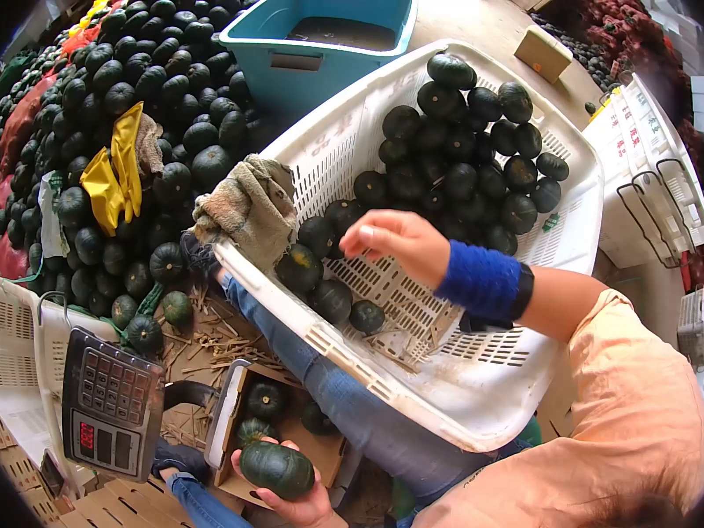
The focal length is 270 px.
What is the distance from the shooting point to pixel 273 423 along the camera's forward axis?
43.4 cm

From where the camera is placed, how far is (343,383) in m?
0.308

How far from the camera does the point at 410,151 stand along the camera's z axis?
561 mm

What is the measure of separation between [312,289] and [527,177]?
53.6cm

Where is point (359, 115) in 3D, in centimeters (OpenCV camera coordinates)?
(1.1, -24.6, 40.0)

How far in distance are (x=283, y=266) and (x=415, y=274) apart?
0.278m

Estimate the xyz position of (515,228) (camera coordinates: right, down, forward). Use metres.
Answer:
(0.380, -0.082, 0.544)

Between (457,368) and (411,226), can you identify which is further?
(457,368)

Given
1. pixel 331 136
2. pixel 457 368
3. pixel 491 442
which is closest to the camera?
pixel 491 442

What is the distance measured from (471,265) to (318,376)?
0.779 ft

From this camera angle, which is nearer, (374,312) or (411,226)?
(411,226)

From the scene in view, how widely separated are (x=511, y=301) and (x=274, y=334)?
34.0cm

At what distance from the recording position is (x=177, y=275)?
554 millimetres

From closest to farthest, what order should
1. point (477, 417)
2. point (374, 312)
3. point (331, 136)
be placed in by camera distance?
1. point (477, 417)
2. point (331, 136)
3. point (374, 312)

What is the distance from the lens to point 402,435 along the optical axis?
28.1 cm

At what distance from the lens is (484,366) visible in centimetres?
40.3

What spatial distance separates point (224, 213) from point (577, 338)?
406 millimetres

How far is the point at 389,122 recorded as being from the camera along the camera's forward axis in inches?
18.77

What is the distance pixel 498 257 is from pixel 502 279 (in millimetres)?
26

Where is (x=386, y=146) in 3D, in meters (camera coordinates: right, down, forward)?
(0.076, -0.260, 0.556)

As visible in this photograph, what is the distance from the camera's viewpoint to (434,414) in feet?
0.806

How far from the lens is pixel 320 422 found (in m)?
0.428

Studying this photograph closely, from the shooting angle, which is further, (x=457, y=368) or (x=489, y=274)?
(x=457, y=368)
